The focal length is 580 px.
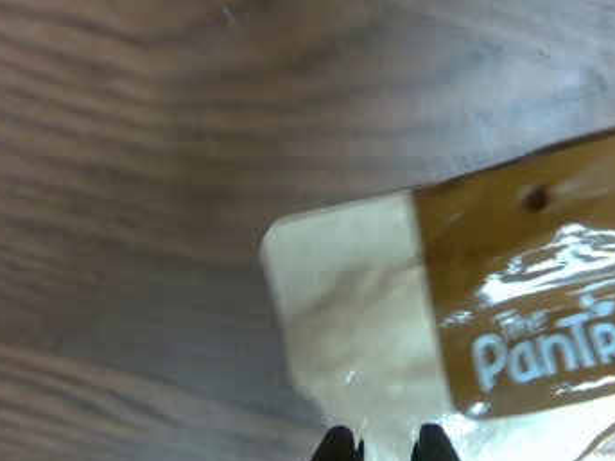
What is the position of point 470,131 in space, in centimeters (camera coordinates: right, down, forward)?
(4.6, -2.8, 15.9)

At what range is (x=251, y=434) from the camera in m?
0.19

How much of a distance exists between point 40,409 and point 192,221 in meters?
0.08

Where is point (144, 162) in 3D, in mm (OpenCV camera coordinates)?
(-45, -19, 172)

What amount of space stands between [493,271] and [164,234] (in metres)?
0.10

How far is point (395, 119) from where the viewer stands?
6.34 inches

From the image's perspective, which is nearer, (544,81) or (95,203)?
(544,81)

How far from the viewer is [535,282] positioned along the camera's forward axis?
0.16 metres

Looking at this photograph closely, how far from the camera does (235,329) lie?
180mm

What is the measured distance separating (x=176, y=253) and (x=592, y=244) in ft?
0.39

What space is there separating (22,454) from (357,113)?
0.15 meters

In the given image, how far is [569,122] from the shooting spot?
0.511ft

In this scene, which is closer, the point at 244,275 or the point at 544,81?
the point at 544,81

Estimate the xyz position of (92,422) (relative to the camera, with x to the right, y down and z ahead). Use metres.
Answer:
(-0.067, 0.061, 0.192)

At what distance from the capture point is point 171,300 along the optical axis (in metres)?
0.18

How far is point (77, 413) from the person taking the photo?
191 millimetres

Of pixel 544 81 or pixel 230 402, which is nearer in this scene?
pixel 544 81

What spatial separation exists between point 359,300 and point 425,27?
0.08 metres

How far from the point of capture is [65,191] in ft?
0.58

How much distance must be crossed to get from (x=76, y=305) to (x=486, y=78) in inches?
5.39

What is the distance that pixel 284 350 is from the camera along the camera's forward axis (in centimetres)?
17.9
